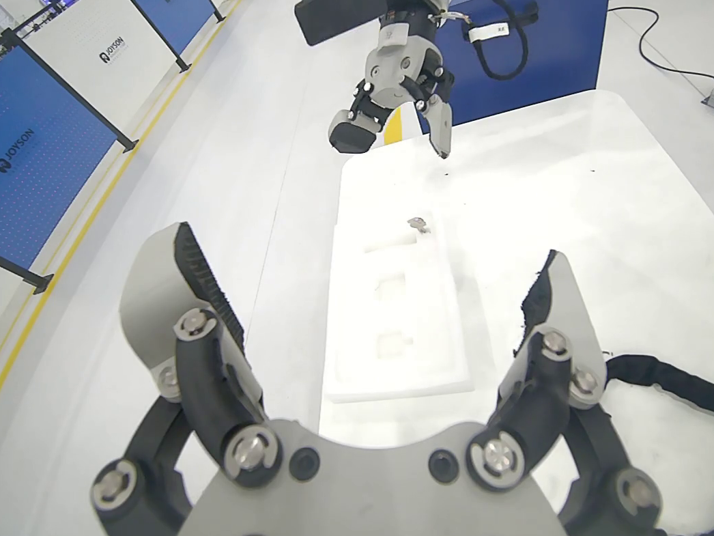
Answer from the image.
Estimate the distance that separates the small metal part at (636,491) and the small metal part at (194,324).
It comes to 10.6 centimeters.
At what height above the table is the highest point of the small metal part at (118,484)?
Its top is 41.6 centimeters up.
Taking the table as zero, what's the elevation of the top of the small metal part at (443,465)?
Its top is 40.2 centimeters up.
